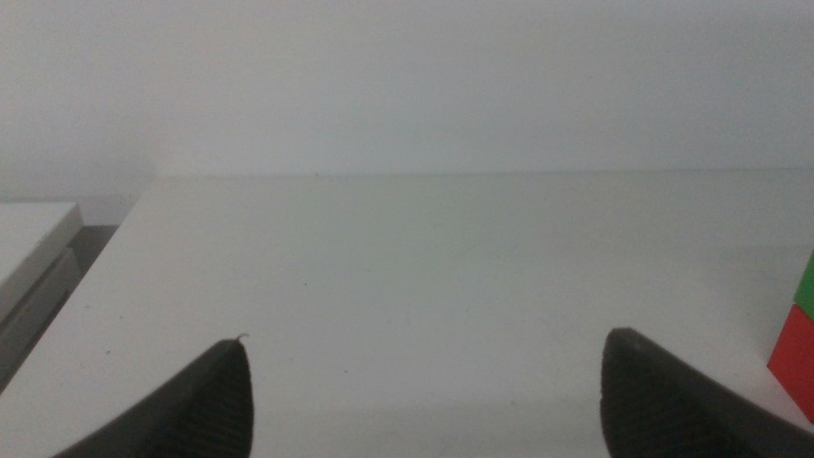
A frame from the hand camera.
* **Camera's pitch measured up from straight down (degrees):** 61
